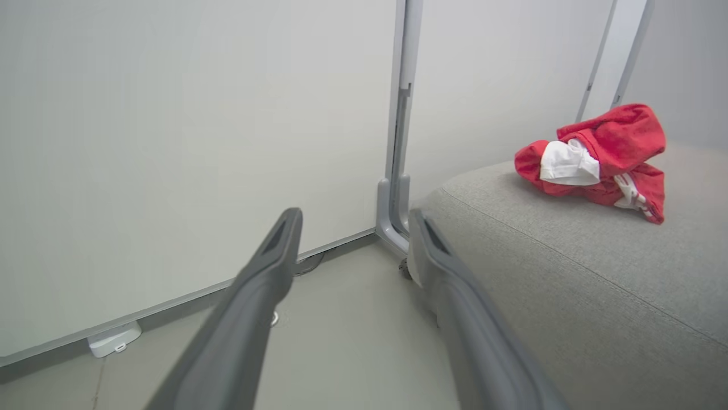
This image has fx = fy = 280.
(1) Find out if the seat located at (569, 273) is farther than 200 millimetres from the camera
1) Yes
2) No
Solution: 1)
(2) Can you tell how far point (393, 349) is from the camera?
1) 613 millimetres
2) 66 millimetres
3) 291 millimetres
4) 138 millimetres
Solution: 1)
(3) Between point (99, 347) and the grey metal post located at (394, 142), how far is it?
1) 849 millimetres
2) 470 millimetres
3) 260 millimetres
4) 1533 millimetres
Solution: 1)
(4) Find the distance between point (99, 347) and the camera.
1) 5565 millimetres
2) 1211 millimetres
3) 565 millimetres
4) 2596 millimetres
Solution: 3)
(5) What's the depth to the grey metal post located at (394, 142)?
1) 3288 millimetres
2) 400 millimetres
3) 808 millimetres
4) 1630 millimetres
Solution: 3)
